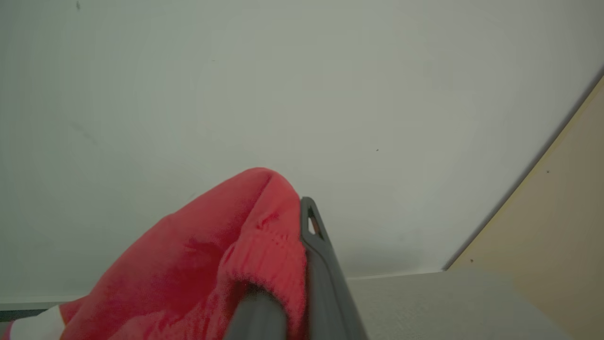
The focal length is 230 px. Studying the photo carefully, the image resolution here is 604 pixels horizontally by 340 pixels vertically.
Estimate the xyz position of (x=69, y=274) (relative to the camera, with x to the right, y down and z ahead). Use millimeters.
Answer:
(-438, 163, 414)

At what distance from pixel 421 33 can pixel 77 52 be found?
50.2cm

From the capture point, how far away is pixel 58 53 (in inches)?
10.26

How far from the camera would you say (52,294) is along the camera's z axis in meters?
0.423

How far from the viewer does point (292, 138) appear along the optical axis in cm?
42.0

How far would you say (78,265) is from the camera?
0.412 m

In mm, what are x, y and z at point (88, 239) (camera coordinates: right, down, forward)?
(-374, 90, 393)

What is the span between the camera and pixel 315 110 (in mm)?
407

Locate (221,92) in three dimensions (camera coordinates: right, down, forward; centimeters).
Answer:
(-11.9, -14.4, 34.5)

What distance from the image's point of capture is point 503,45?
0.414 metres

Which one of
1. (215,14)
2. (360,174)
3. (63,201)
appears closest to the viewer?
(215,14)

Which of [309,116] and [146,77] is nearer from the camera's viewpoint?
[146,77]

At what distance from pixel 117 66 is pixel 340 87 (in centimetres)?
32.6

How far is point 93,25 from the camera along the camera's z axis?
259 millimetres

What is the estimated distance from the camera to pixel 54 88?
0.905 ft

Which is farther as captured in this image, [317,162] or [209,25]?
[317,162]

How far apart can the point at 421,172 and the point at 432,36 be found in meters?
0.283

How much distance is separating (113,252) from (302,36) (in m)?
0.503

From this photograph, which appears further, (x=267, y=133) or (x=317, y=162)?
(x=317, y=162)

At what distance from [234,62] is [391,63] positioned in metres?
0.269

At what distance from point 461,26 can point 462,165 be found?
31.6 centimetres

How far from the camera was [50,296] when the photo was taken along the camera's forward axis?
1.383 feet

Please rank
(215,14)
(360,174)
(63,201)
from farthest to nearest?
(360,174) > (63,201) > (215,14)
